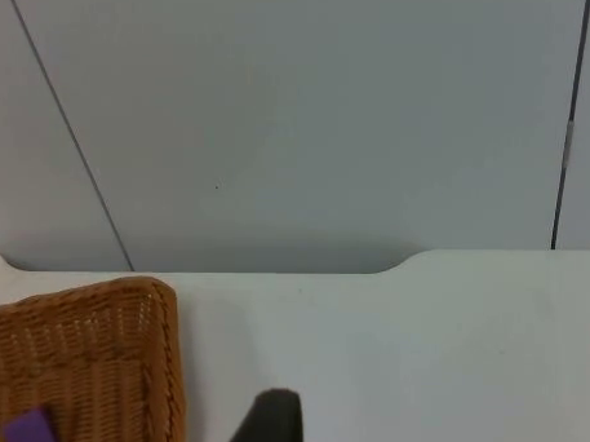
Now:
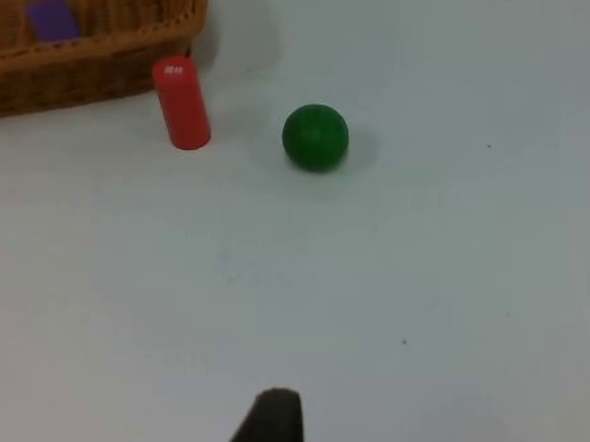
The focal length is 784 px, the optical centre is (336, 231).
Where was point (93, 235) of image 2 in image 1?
out of view
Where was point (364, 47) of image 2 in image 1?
[360, 432]
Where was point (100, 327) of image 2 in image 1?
out of view
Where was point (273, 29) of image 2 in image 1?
hidden
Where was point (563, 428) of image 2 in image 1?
out of view
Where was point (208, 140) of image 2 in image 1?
out of view
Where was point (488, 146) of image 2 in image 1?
out of view
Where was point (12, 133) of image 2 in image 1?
out of view
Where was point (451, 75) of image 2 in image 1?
out of view
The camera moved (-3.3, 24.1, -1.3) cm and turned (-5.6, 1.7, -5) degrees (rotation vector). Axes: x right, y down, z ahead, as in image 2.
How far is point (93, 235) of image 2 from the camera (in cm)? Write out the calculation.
In image 1: out of view, so can't triangulate
Estimated depth ≈ 50.7 cm
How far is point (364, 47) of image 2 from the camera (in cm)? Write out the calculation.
In image 1: (360, 432)
Lens distortion: small
Corrected for the turn = (360, 432) rotated by (5.6, -1.7, 5) degrees = (323, 352)
Shift in y = 352 − 47 = 305 px
Pixels from centre = 352 − 231 = 121 px
Depth = (focal length × move down − pixels from centre × move ahead) / shift = (784 × 24.1 − 121 × (-1.3)) / 305 = (18894.4 − (-157.3)) / 305 = 19051.7 / 305 = 62.5 cm
